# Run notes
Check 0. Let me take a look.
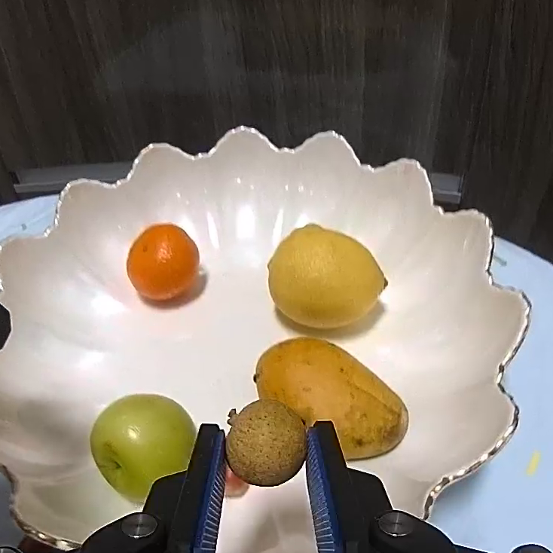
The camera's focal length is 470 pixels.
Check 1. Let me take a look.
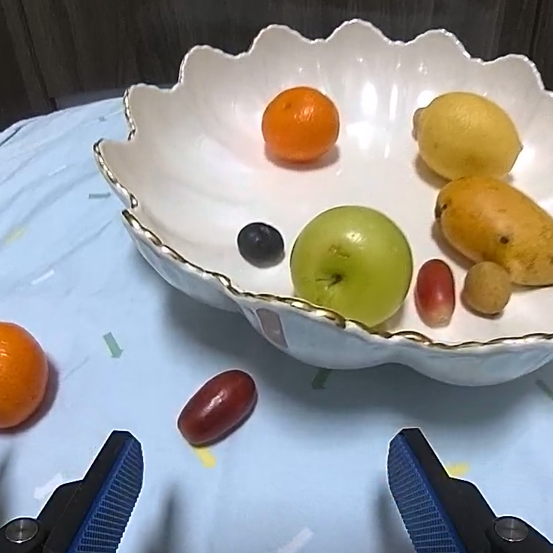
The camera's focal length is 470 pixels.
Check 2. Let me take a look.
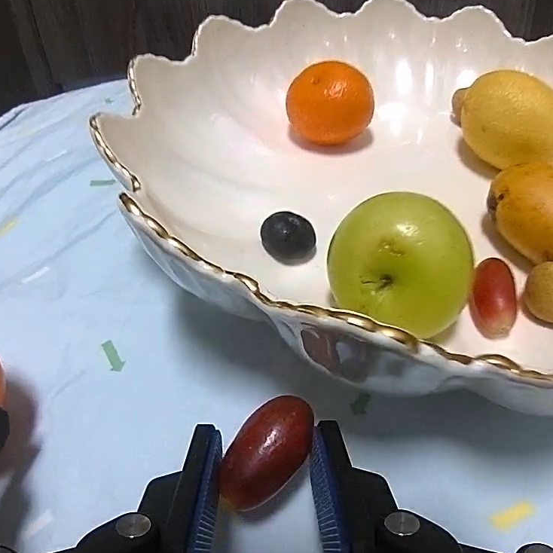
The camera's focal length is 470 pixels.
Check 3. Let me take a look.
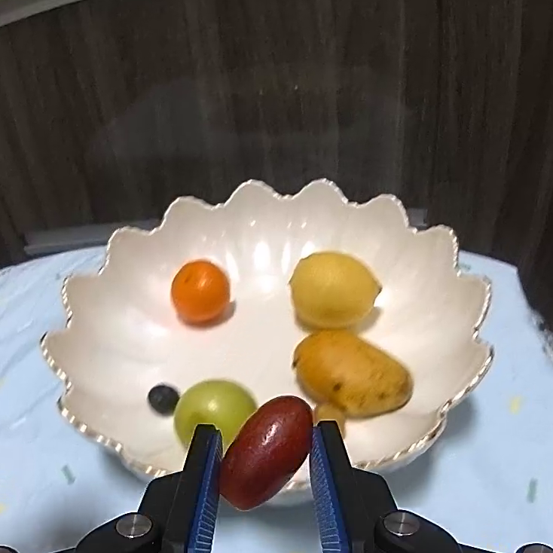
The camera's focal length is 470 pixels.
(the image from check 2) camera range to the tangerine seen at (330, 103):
21.2 cm.
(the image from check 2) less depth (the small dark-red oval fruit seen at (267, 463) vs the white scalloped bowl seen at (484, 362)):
The white scalloped bowl.
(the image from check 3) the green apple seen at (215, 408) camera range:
24.3 cm.
